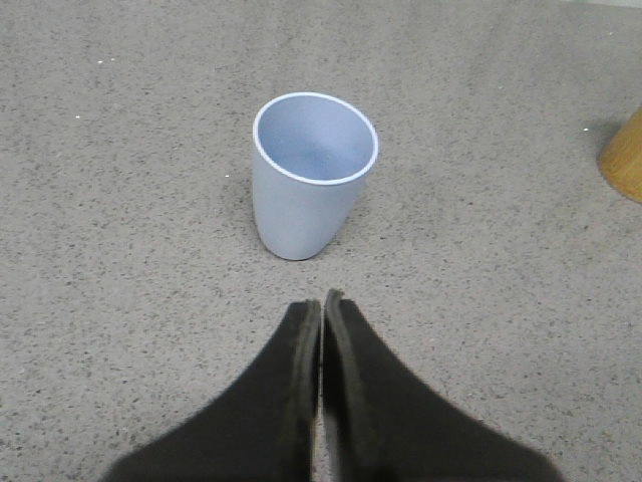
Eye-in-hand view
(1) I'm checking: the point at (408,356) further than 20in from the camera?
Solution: No.
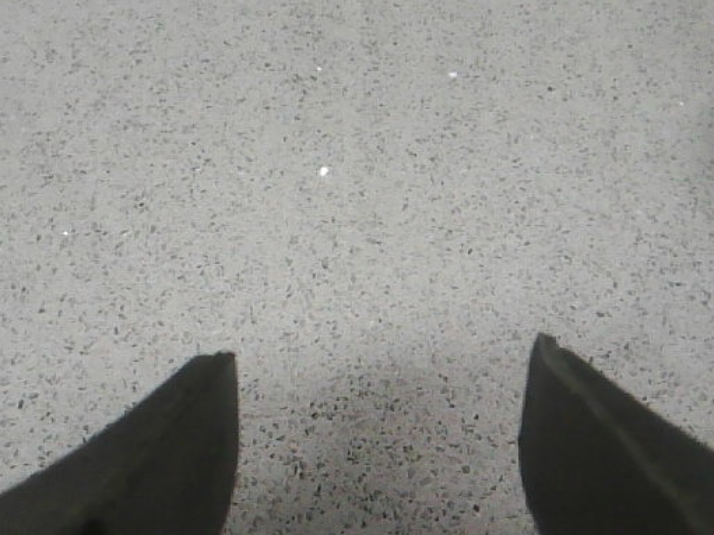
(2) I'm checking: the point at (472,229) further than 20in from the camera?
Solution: No.
